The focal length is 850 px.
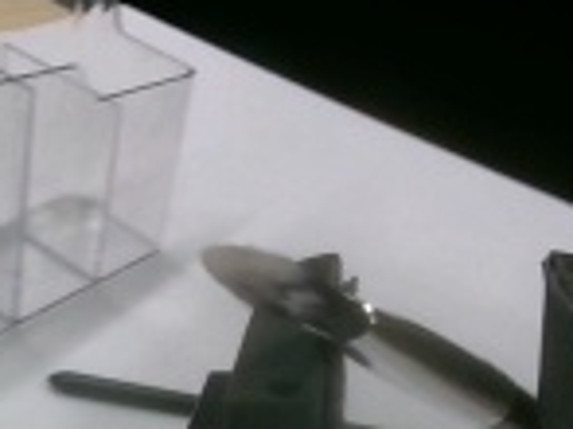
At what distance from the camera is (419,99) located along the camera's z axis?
102.9 centimetres

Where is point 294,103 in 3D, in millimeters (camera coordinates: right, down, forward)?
(6, -72, 559)

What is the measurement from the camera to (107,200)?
0.33m

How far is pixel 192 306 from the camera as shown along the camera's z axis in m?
0.35

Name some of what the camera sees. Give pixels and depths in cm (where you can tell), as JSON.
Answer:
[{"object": "spoon", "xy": [411, 364]}, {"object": "thin black pen", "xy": [142, 391], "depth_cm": 29.6}]

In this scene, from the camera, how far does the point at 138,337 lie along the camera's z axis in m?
0.33

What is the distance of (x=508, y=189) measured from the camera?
0.53 meters

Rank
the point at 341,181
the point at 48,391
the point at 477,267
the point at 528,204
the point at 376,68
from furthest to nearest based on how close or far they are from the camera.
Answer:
the point at 376,68 → the point at 528,204 → the point at 341,181 → the point at 477,267 → the point at 48,391

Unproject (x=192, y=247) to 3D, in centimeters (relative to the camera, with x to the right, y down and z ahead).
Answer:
(-4.2, 1.6, 39.1)

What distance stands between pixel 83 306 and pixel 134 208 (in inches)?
1.70

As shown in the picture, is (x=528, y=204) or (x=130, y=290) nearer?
(x=130, y=290)

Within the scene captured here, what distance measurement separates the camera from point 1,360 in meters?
0.30

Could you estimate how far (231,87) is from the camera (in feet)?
1.82

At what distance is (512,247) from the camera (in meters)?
0.46

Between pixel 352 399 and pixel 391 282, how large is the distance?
0.09 meters

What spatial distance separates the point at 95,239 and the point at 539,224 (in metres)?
0.28

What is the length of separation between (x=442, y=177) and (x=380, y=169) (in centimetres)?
4.1

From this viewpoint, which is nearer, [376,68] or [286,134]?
[286,134]
